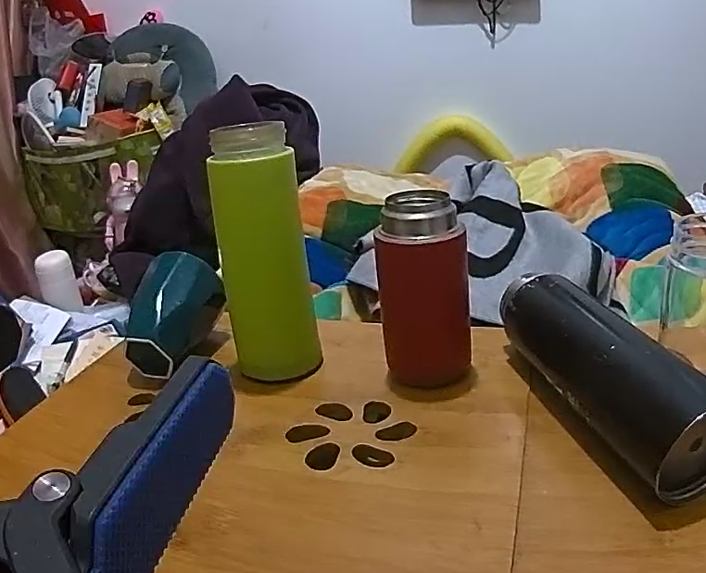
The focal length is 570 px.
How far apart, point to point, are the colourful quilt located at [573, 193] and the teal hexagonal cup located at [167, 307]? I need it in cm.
79.9
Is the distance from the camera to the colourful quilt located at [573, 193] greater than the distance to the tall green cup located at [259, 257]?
yes
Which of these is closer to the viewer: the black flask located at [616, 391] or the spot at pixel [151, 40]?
black flask located at [616, 391]
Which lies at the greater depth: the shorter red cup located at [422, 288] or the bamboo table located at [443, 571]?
shorter red cup
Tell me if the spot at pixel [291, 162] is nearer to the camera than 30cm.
no
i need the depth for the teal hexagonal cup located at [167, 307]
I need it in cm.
43.1
